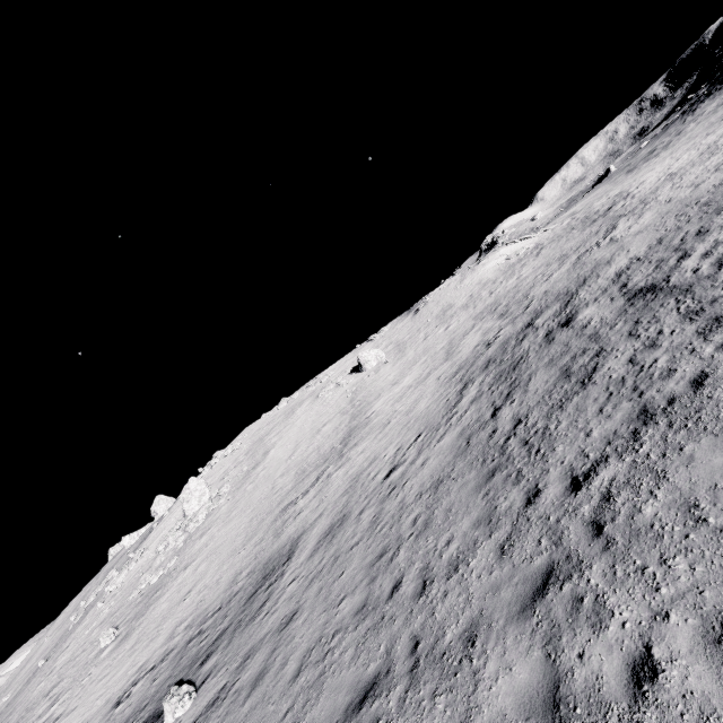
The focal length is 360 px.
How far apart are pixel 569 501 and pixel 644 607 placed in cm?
257

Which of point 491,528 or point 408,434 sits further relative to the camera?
point 408,434

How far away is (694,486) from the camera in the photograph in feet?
18.4

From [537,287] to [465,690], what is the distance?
25.2 metres

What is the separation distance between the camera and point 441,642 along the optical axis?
668 centimetres

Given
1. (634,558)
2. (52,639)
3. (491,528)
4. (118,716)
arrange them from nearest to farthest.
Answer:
(634,558) → (491,528) → (118,716) → (52,639)

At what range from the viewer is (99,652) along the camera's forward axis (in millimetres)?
25047

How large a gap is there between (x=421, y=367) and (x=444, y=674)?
80.9 ft

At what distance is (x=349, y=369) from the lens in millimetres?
47156

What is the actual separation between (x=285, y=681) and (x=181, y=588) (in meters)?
19.8

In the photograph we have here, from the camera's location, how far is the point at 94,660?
80.6ft

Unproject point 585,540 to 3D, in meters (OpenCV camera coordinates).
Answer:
(3.85, 3.08, 6.21)

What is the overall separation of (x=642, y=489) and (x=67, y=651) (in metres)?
45.8

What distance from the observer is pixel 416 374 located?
29484 mm

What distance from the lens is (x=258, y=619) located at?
1370cm

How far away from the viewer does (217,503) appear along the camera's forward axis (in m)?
34.5

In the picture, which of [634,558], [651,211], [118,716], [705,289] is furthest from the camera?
[651,211]

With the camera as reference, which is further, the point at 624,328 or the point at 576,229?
the point at 576,229

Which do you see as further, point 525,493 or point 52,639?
point 52,639

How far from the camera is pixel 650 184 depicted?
2927cm

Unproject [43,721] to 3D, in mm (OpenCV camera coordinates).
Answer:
(-19243, 21772, 21875)

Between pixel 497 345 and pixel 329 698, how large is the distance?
17.8m

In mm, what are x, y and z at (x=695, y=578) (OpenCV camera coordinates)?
(4231, 2756, 4582)
